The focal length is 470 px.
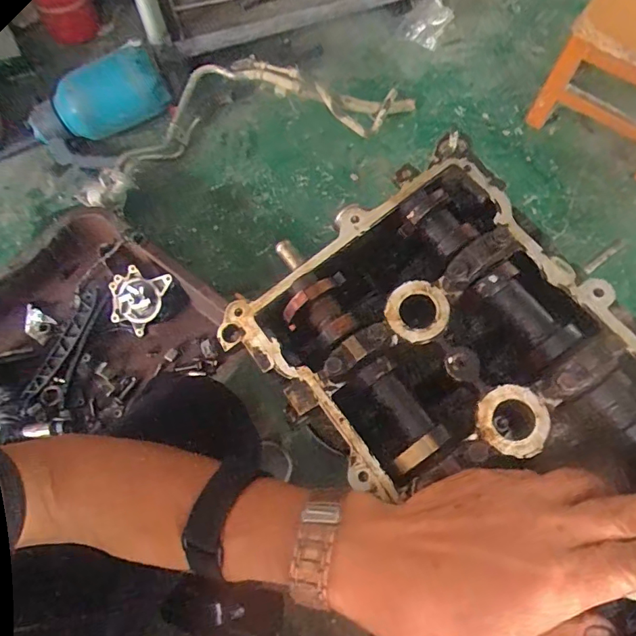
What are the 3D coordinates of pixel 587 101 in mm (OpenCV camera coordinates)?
(563, -451, 971)

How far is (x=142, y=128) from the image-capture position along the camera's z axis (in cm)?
89.9

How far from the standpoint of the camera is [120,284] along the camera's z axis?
793 millimetres

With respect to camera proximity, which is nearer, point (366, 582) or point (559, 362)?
point (366, 582)

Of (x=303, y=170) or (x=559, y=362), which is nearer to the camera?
(x=559, y=362)

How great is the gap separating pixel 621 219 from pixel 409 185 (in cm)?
80.8

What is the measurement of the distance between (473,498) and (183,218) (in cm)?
82.2

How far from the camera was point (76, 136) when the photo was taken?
2.969 feet

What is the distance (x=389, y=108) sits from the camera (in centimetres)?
97.2

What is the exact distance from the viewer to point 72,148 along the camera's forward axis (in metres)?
0.919

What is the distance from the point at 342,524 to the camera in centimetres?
22.8

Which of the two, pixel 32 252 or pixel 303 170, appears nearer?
pixel 32 252

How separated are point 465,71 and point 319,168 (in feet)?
1.390

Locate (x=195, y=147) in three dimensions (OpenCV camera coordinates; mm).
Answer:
(-250, -349, 953)

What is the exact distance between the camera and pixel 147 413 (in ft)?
2.660

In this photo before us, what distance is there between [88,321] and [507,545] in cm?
77.3

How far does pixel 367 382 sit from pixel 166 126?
82.2cm

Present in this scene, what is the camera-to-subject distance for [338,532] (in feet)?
0.737

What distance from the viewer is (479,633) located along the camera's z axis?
0.189 m

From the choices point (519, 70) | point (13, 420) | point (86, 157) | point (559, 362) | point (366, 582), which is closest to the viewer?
point (366, 582)

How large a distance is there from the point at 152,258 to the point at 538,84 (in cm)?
90.2

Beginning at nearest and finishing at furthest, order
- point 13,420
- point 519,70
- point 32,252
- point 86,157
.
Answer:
1. point 13,420
2. point 32,252
3. point 86,157
4. point 519,70

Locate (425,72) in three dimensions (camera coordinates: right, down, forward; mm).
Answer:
(247, -566, 1070)
